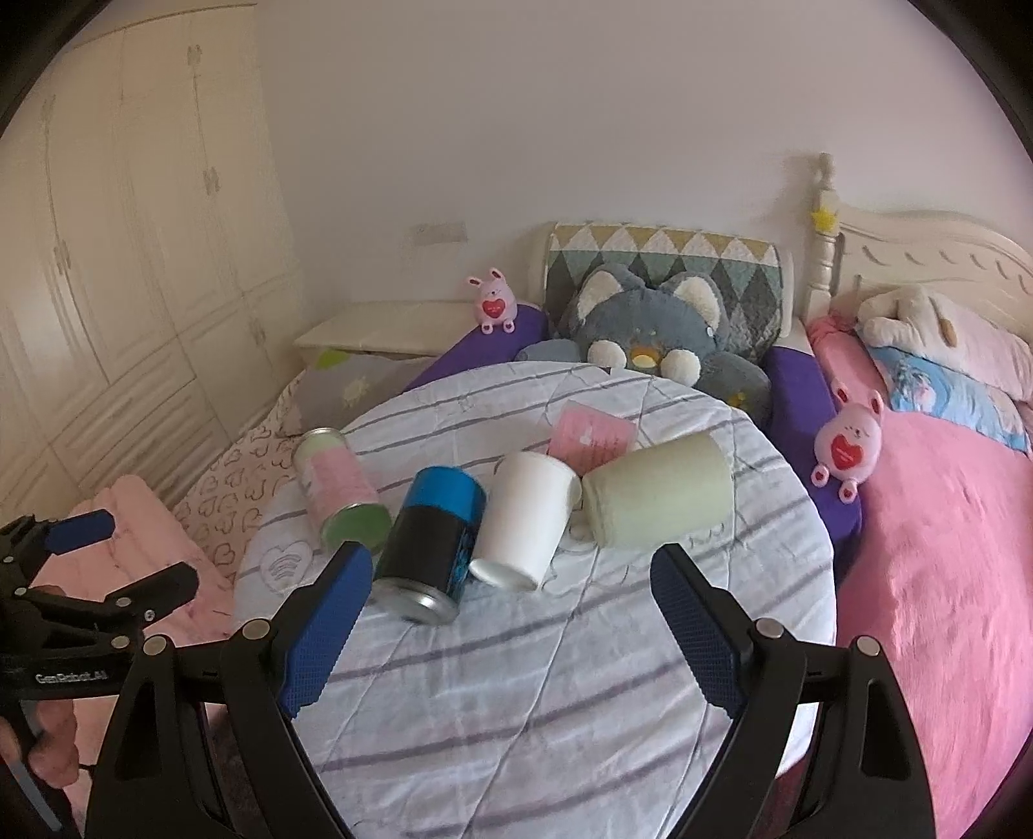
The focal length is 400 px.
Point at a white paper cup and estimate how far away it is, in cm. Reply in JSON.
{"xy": [536, 490], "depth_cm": 28.8}
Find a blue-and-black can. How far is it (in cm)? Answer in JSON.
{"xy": [425, 557], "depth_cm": 25.4}
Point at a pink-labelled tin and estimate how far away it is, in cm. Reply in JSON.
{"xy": [346, 511], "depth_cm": 29.5}
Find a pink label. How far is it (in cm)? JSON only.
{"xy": [335, 482], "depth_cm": 31.5}
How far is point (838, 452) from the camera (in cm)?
44.6
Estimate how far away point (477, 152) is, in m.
1.11
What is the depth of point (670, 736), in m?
0.18
